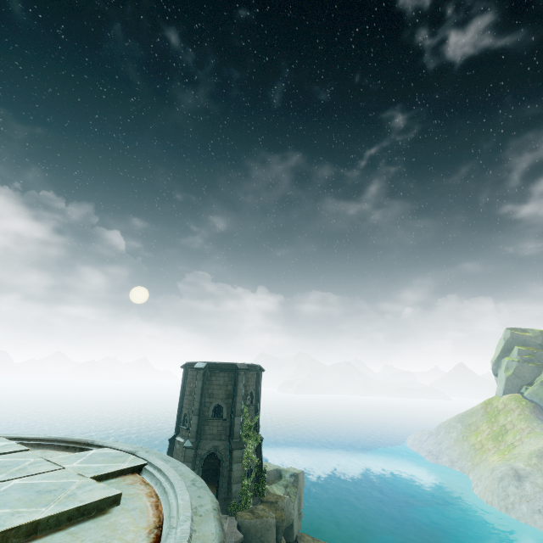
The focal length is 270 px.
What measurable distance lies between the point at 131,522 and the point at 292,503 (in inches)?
1058

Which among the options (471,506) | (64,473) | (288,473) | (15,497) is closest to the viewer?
(15,497)

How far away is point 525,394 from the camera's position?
51.0 m

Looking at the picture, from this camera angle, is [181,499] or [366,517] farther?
[366,517]

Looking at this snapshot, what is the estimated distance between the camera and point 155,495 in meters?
2.28

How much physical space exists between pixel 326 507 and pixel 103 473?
63981 mm

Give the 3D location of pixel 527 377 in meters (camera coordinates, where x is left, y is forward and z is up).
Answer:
(-50.64, 53.75, -20.91)

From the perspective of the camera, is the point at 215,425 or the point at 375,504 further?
the point at 375,504

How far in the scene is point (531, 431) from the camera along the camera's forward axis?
43.1 meters

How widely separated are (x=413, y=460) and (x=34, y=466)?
233 ft

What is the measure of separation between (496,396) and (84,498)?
75.7 metres

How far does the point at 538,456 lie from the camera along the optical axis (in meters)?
35.6

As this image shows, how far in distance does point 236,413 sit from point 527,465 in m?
40.9

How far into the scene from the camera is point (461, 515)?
3688 centimetres

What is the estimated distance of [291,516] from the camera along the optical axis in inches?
851

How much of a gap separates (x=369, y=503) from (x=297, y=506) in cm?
3408

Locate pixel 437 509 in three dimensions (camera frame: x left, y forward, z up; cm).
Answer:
(-2428, 3975, -3484)

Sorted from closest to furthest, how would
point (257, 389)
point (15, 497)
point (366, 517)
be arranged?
point (15, 497)
point (257, 389)
point (366, 517)

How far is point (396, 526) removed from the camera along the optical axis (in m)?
38.8

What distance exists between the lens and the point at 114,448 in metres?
3.33

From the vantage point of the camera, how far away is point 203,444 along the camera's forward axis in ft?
66.1

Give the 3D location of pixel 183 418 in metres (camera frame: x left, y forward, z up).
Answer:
(7.18, 22.20, -12.04)
